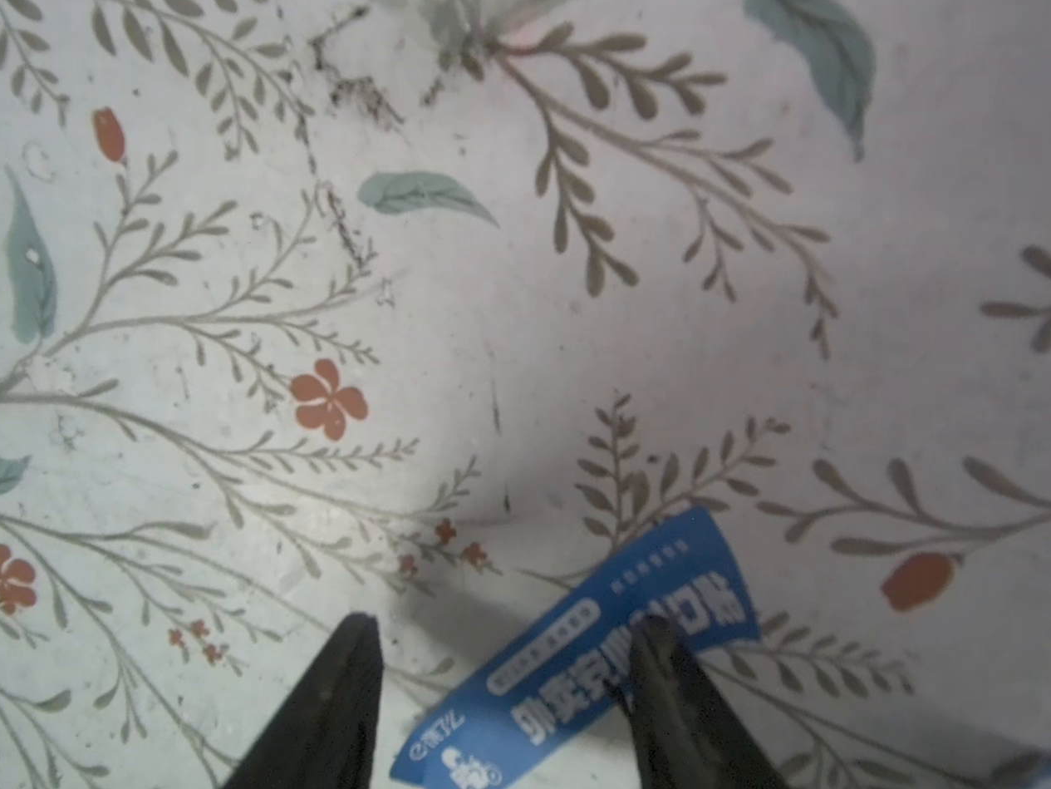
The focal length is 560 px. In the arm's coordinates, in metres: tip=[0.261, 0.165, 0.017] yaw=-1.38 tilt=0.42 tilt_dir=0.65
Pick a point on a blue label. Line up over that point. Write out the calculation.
Blue label: pixel (567, 674)
Going straight down, the gripper lands at: (514, 626)
Error right in the image ≈ 0.010 m
Error up in the image ≈ -0.007 m
Image right, in the arm's axes = (cos(yaw), sin(yaw)) = (cos(-1.38), sin(-1.38)) = (0.190, -0.982)
Image up, in the arm's axes = (-sin(yaw), cos(yaw)) = (0.982, 0.190)
Move = error right · image right + error up · image up = 0.010 · (0.190, -0.982) + (-0.007) · (0.982, 0.190) = (-0.005, -0.011) m
Goal = tip + move = (0.261, 0.165) + (-0.005, -0.011) = (0.256, 0.154) m
Distance to move = √((-0.005)² + (-0.011)²) = 0.012 m
Lined up already (within 0.02 m)? 0.012 < 0.02, so yes
